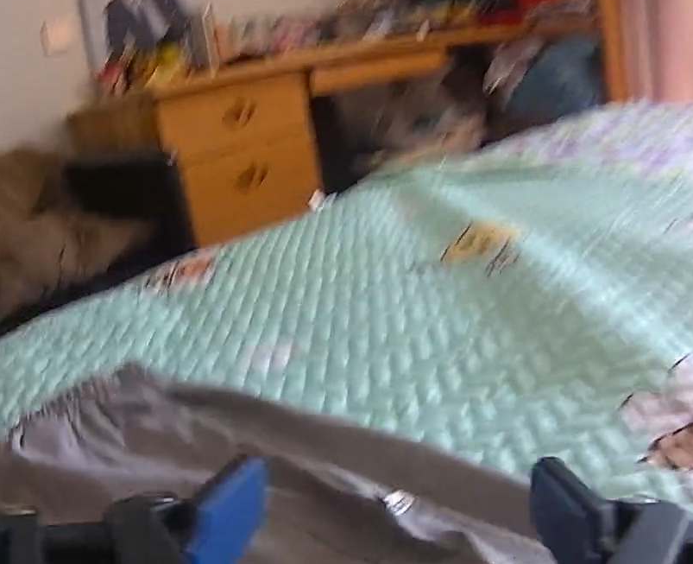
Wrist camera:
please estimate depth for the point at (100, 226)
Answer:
It's 49.2 in away.
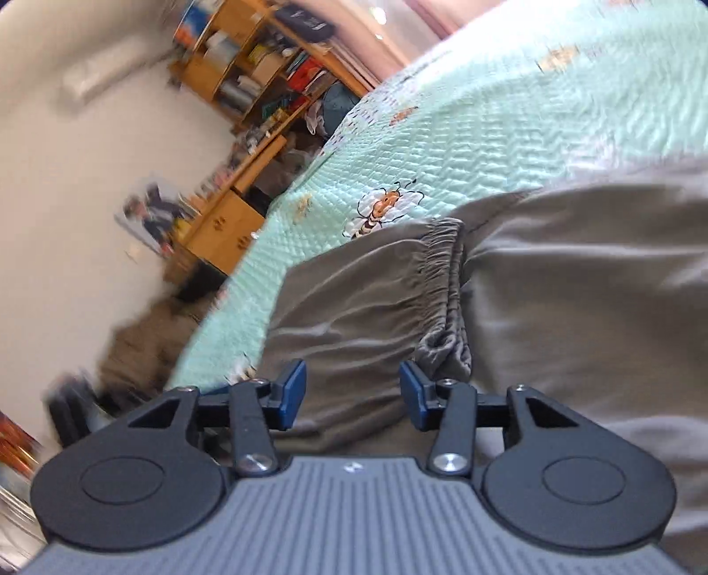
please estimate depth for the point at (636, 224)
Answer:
It's 4.4 in away.
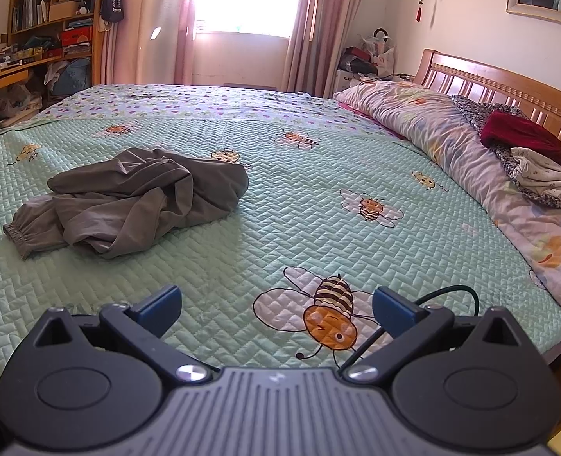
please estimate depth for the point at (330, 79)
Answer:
It's 92.6 in away.
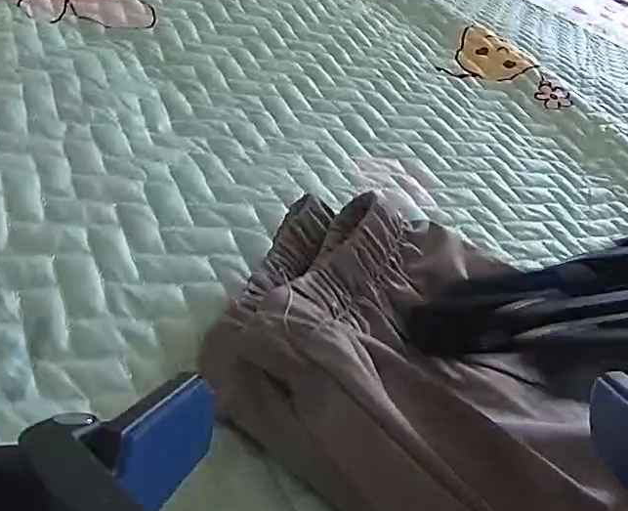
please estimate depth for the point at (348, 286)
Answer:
It's 10.0 in away.
